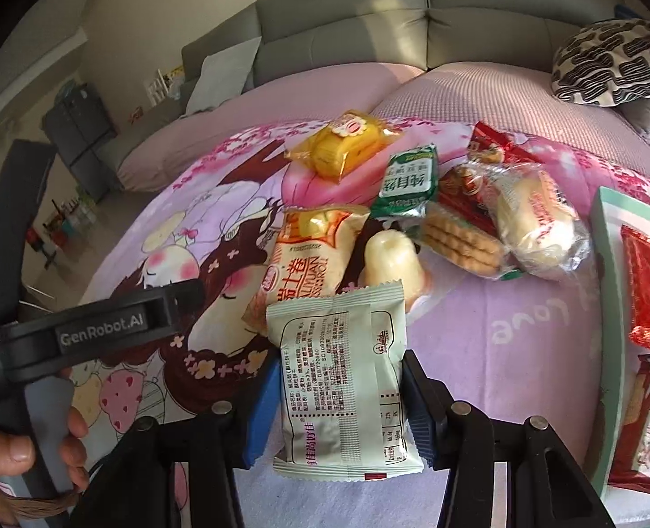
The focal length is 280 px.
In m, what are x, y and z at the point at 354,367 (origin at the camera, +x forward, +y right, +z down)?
(0.099, 0.011, 0.039)

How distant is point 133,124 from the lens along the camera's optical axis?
4.582 ft

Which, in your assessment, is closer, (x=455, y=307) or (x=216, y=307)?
(x=455, y=307)

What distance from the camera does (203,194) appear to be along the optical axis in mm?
308

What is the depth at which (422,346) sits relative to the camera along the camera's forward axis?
5.35 inches

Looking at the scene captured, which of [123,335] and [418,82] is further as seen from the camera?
[418,82]

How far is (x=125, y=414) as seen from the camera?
0.154 m

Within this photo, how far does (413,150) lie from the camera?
0.214 metres

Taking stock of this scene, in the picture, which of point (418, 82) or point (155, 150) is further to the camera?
point (155, 150)

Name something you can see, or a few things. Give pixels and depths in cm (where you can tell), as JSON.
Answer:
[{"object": "wrapped bun", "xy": [537, 227], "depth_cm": 10.1}, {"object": "cream roll pack", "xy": [308, 258], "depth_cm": 15.8}, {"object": "pale green snack packet", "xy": [344, 379], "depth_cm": 9.9}, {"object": "mint tray", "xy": [606, 307]}, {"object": "yellow cake pack", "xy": [342, 149], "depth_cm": 23.1}, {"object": "patterned cushion", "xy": [619, 64]}]

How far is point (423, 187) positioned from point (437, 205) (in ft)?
0.173

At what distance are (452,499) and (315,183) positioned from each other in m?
0.255

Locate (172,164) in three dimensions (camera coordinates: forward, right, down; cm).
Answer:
(80.7, -53.0, -35.1)

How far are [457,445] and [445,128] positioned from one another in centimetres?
32.4

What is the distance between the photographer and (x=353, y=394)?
0.315 feet

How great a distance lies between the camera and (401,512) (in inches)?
3.24

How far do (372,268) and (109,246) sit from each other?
8.658 feet

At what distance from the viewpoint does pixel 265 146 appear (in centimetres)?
35.8
